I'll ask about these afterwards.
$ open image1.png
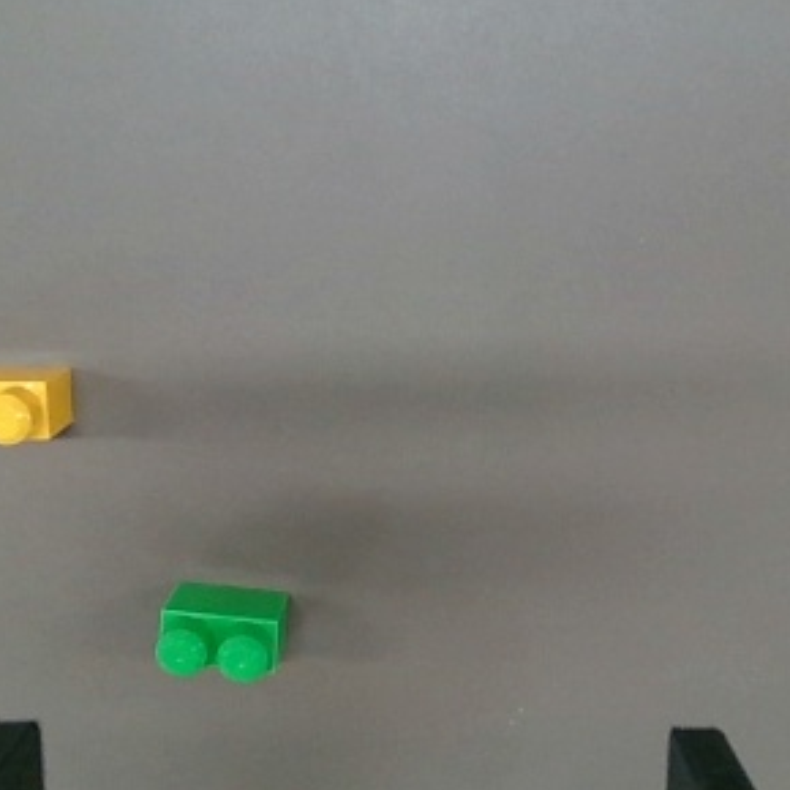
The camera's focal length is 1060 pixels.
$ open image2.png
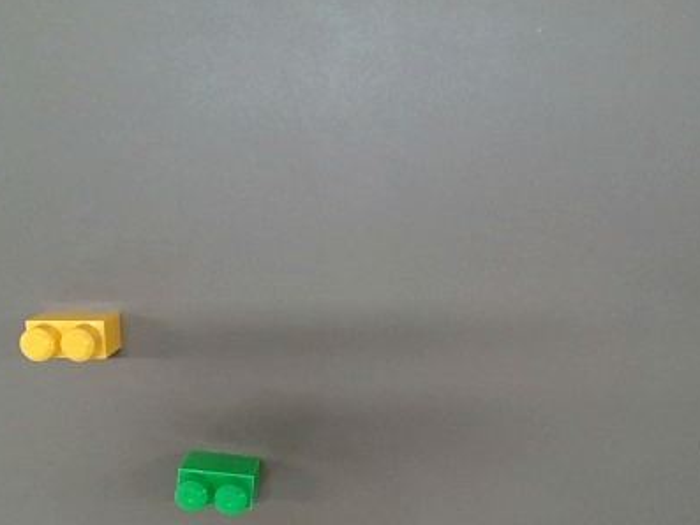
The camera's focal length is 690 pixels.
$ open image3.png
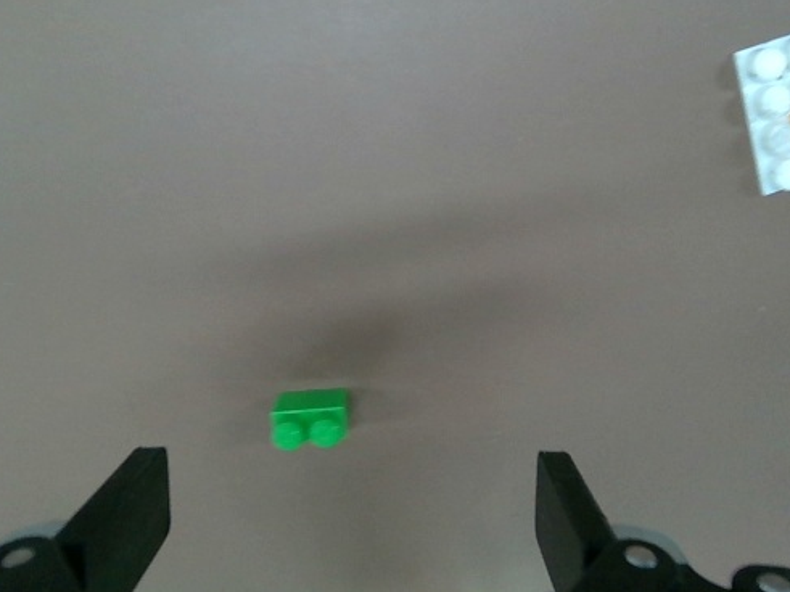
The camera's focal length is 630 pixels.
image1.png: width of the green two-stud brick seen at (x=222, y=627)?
65 millimetres

